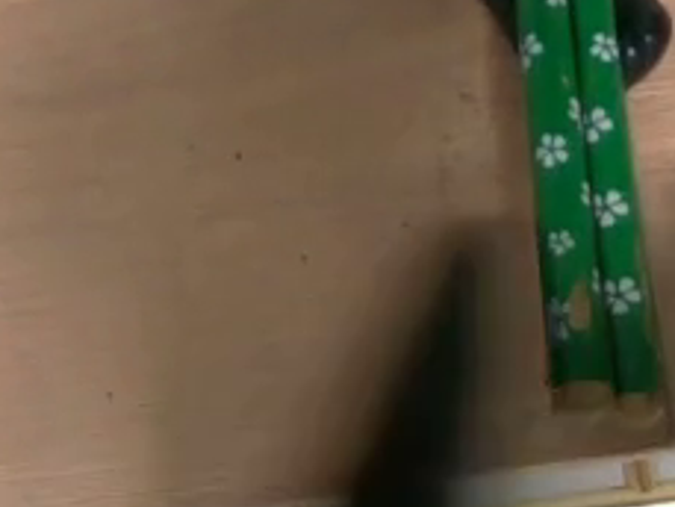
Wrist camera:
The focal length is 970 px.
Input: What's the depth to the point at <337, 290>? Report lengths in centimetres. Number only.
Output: 17.5
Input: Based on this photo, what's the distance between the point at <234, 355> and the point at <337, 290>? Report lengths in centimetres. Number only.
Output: 2.1
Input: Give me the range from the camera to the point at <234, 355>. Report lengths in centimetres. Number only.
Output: 17.8
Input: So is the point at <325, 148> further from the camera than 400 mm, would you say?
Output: no
